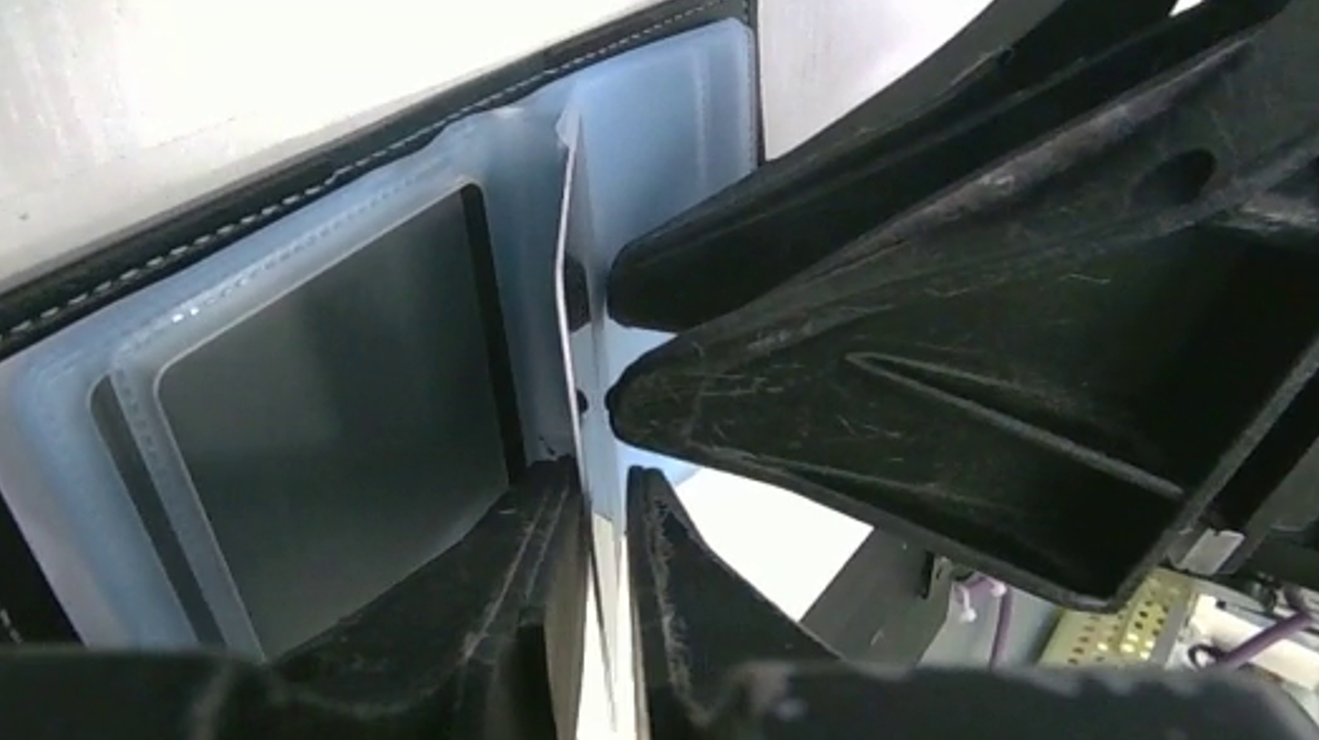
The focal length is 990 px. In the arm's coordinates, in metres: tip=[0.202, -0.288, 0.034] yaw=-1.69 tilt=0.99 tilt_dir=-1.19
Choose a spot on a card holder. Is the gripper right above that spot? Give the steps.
Card holder: pixel (96, 474)
Where the gripper would land: (505, 433)
Gap right in the image ≈ -0.061 m
Gap up in the image ≈ 0.024 m, after correcting for the viewing angle (in raw pixels, the point is below the landing spot)
Image right, in the arm's axes = (cos(yaw), sin(yaw)) = (cos(-1.69), sin(-1.69)) = (-0.119, -0.993)
Image up, in the arm's axes = (-sin(yaw), cos(yaw)) = (0.993, -0.119)
Move = gap right · image right + gap up · image up = -0.061 · (-0.119, -0.993) + 0.024 · (0.993, -0.119) = (0.031, 0.058) m
Goal = tip + move = (0.202, -0.288) + (0.031, 0.058) = (0.233, -0.230) m
Distance to move = √(0.031² + 0.058²) = 0.066 m
Lined up (within 0.02 m)? 0.066 ≥ 0.02, so no
